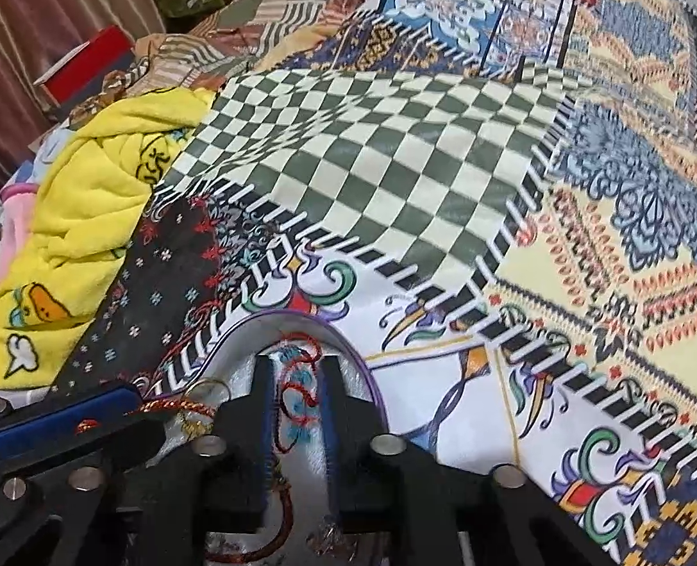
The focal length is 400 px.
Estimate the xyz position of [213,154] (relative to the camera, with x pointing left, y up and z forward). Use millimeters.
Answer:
(95, 92, 261)

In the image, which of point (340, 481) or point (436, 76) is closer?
point (340, 481)

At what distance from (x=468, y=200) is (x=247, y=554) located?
16.0 centimetres

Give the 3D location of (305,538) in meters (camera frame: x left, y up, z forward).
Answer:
(0.010, -0.076, 0.100)

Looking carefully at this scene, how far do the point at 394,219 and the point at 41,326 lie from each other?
1.106 feet

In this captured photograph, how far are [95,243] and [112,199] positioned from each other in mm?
50

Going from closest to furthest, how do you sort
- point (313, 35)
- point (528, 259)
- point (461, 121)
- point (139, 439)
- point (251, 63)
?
1. point (139, 439)
2. point (528, 259)
3. point (461, 121)
4. point (313, 35)
5. point (251, 63)

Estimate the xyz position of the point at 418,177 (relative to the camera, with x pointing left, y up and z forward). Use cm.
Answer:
(-3.2, 4.7, 17.4)

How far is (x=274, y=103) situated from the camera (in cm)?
26.0

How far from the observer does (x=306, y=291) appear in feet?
0.531

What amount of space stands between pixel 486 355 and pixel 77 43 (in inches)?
70.04

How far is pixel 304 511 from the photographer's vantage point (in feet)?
0.344

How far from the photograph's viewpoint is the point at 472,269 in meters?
0.156

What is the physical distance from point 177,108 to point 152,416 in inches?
14.13

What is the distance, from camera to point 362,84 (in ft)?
0.757

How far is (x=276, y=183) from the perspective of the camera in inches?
7.24

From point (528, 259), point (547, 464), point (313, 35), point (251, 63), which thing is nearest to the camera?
point (547, 464)

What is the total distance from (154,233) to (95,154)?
186 millimetres

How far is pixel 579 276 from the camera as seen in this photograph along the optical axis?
0.461 ft

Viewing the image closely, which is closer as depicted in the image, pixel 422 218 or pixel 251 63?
pixel 422 218

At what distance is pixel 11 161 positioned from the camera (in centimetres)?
111.6

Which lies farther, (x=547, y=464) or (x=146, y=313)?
(x=146, y=313)

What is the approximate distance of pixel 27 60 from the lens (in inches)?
38.17
